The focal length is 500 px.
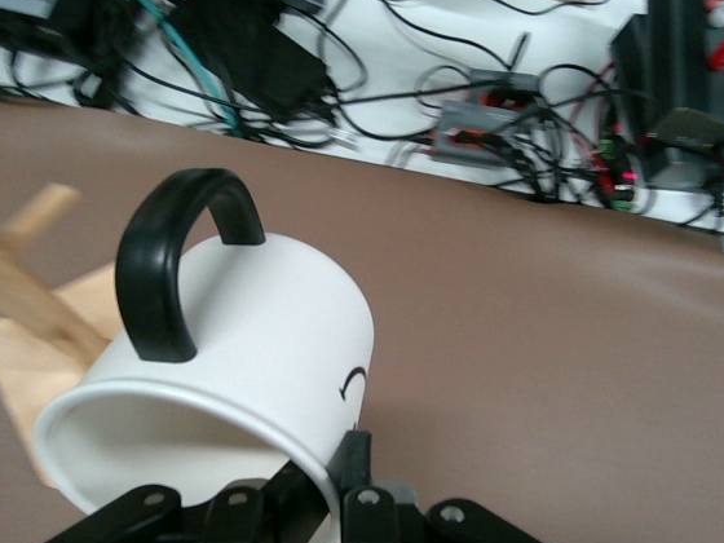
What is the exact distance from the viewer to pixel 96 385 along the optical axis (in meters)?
0.126

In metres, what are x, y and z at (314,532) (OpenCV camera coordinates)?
(-0.013, 0.071, 0.133)

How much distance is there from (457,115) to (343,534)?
541 mm

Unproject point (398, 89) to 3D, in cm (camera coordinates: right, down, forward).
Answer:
(4.6, -22.7, 63.4)

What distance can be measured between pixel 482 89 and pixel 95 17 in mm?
444

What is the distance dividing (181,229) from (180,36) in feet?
1.701

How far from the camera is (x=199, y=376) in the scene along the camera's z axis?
12.6 cm

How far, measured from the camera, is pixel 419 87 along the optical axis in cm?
64.1

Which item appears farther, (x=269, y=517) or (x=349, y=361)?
(x=349, y=361)

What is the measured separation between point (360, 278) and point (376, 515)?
420 mm

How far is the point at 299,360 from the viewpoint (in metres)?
0.144

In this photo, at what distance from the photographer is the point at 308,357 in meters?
0.148

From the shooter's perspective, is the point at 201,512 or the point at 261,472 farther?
the point at 261,472

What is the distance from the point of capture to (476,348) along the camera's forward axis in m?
0.521

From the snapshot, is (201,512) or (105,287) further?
(105,287)

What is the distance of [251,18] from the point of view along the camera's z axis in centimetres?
58.4

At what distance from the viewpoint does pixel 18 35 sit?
1.757 ft

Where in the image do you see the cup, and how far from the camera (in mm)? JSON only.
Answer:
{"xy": [272, 321], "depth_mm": 149}
